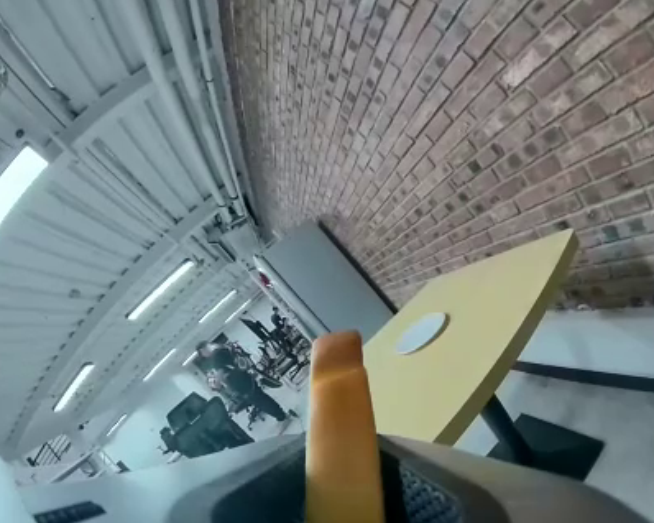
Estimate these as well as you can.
Question: Would you say the spot at pixel (x=472, y=226) or the plate @ (x=419, y=334) is farther from the camera?
Answer: the spot at pixel (x=472, y=226)

Question: What's nearer the camera in this picture, the spot at pixel (x=506, y=150) or the spot at pixel (x=349, y=361)?
Answer: the spot at pixel (x=349, y=361)

Question: Say the depth of the spot at pixel (x=301, y=208). (Unit: cm)
Answer: 232.9 cm

Question: Depth comparison between the spot at pixel (x=130, y=152) and the spot at pixel (x=322, y=372): which is farther?
Answer: the spot at pixel (x=130, y=152)

Question: I want to know how far the spot at pixel (x=451, y=204) is from the camera. (Unit: cm)
Answer: 95.1 cm

Question: Length of the straight line joining the spot at pixel (x=130, y=152) and the spot at pixel (x=506, y=150)? (Unit: cm)
Answer: 267.1 cm

Question: Kindly provide the distance between the spot at pixel (x=451, y=204) and the plate @ (x=419, y=334). (Unit: cm)
Answer: 62.0 cm

